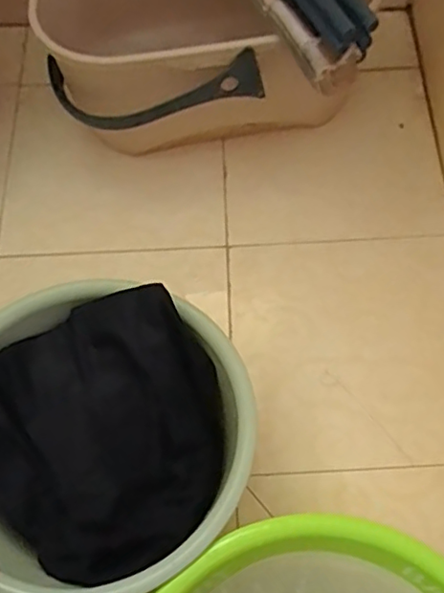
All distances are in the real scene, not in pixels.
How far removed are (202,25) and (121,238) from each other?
1.227ft

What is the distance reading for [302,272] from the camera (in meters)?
0.741

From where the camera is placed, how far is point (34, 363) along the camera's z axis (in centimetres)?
58.7

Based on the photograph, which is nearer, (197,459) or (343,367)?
(197,459)

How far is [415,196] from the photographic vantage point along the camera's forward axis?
77.8 centimetres

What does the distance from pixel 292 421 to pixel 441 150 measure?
0.448 m

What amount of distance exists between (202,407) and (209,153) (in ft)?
1.344

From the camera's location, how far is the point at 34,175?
2.734ft

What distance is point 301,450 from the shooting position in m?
0.630

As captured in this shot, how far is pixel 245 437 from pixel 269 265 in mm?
288

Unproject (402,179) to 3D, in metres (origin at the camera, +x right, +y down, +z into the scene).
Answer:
(0.244, -0.156, 0.794)

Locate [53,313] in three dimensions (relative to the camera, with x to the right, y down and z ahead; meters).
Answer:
(-0.172, 0.019, 0.609)

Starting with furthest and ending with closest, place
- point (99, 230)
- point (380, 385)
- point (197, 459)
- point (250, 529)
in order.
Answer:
point (99, 230)
point (380, 385)
point (197, 459)
point (250, 529)

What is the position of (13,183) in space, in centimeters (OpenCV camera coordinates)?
(-28.0, -15.0, 82.8)

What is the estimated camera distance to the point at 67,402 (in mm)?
574

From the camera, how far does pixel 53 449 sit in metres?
0.561

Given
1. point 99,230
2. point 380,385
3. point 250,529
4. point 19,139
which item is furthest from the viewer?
point 19,139

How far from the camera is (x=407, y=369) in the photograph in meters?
0.666

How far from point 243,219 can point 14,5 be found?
0.499 meters

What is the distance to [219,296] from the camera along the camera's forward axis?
0.738 meters

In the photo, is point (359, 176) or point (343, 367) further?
point (359, 176)

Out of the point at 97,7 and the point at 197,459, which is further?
the point at 97,7

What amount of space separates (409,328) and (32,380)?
0.429 meters
